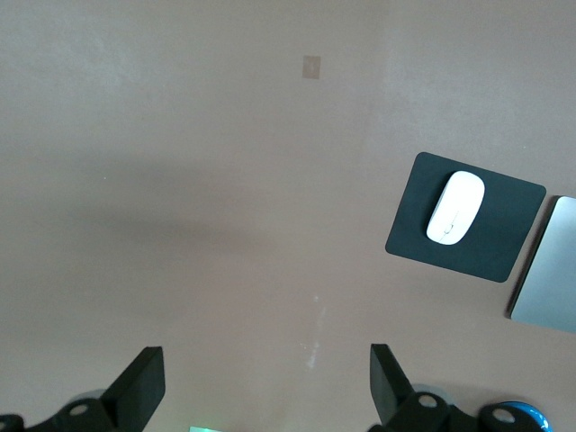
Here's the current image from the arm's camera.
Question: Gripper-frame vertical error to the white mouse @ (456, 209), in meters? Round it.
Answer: The gripper should go 0.05 m up.

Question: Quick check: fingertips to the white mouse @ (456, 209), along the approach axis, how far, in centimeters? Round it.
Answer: Approximately 35 cm.

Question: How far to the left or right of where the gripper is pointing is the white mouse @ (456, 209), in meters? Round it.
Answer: 0.25 m right, roughly.

